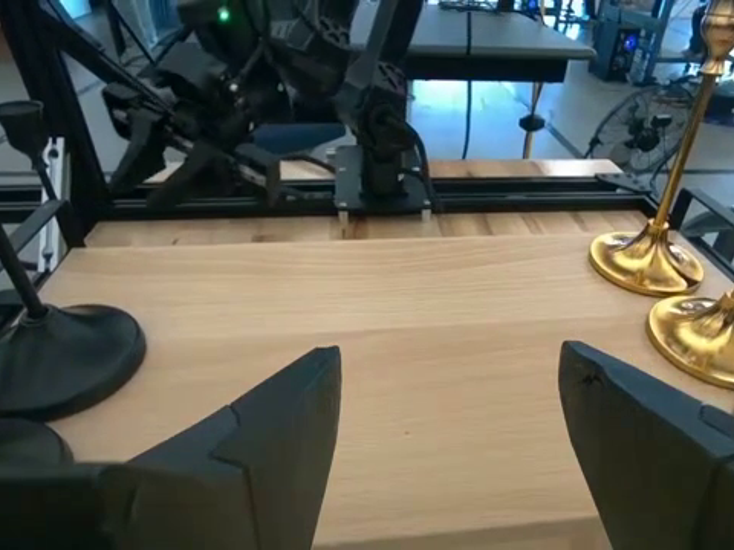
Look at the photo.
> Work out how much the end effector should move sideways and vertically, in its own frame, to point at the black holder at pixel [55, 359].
It's 16.0 centimetres to the left and 5.0 centimetres down in the gripper's frame.
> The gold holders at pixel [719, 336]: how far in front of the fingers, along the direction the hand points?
I'd say 12.2 centimetres.
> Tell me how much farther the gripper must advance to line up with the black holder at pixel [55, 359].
8.6 centimetres along the approach axis.
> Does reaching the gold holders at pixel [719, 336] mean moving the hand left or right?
Hmm, right.
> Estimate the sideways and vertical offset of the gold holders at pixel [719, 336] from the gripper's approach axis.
In the tool frame, pointing the fingers straight at the gold holders at pixel [719, 336] calls for a shift of 14.2 centimetres to the right and 5.7 centimetres down.
